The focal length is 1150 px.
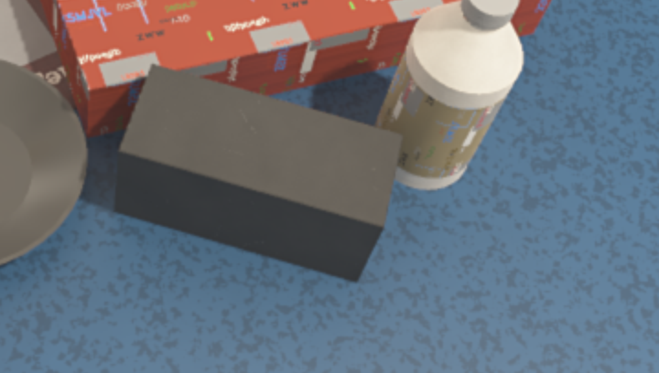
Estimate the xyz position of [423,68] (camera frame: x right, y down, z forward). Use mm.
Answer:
(56, -70, 682)

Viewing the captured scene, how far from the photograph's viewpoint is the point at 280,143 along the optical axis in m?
0.680

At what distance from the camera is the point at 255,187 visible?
662mm

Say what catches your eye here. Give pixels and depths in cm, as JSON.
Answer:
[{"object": "bottle", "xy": [453, 83], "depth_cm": 67.6}]

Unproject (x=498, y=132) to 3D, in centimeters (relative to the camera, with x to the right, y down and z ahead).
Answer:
(11.7, -3.8, 81.0)

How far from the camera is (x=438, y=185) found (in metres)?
0.772

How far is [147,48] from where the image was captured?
2.358 ft

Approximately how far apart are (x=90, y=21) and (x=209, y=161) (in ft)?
0.447

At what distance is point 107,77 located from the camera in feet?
2.302

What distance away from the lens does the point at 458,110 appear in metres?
0.694

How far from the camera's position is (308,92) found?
2.613 feet

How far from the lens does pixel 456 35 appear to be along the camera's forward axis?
0.667m
